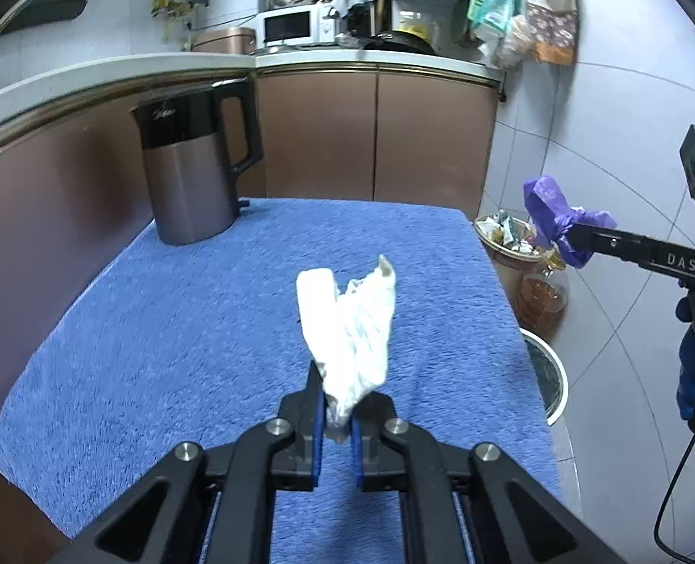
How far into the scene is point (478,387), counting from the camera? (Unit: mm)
233 millimetres.
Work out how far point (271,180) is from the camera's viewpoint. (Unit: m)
1.144 metres.
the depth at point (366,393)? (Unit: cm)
9.4 centimetres.
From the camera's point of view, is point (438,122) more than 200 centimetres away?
No.
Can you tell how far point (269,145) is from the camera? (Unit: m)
1.049 metres.
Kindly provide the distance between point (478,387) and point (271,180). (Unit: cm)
113.0 centimetres.
